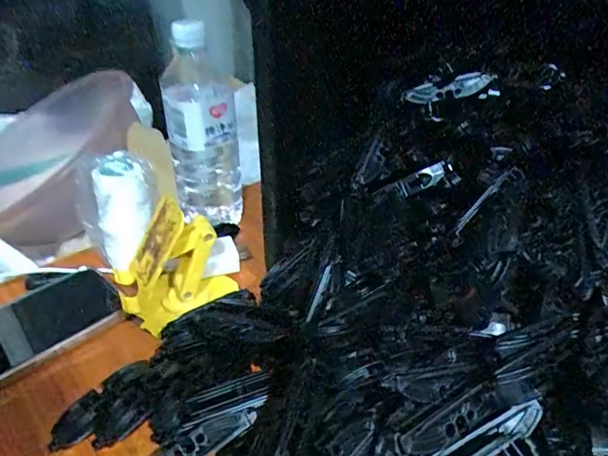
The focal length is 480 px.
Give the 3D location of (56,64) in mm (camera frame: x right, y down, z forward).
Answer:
(-379, -251, 735)

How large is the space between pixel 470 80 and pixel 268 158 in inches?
7.69

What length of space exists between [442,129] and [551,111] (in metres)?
0.090

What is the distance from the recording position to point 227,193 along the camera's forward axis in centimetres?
52.3

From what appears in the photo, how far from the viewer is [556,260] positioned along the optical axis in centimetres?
33.1

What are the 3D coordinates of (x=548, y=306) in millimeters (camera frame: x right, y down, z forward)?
(160, 52, 315)

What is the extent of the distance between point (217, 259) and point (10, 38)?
22.73 inches

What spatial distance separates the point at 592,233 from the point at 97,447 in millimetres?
368

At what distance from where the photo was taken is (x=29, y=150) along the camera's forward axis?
962 mm

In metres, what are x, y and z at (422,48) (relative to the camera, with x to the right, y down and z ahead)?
(0.096, -0.146, 0.390)

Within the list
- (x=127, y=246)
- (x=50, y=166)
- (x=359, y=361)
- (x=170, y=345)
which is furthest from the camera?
(x=50, y=166)

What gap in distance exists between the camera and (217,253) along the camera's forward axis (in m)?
0.459

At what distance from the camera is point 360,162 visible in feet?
1.416

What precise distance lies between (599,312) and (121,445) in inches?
12.81

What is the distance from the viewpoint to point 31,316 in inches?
18.67

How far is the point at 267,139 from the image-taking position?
0.389 m

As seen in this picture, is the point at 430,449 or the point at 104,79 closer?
the point at 430,449

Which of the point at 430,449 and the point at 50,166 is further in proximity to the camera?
the point at 50,166

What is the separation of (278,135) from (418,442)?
0.811 feet

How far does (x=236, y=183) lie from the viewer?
1.752 feet

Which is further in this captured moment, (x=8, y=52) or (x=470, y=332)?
(x=8, y=52)

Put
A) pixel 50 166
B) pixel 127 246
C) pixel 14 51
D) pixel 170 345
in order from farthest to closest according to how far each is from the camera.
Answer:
pixel 50 166 → pixel 14 51 → pixel 127 246 → pixel 170 345

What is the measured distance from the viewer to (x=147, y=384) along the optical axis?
34.1 cm
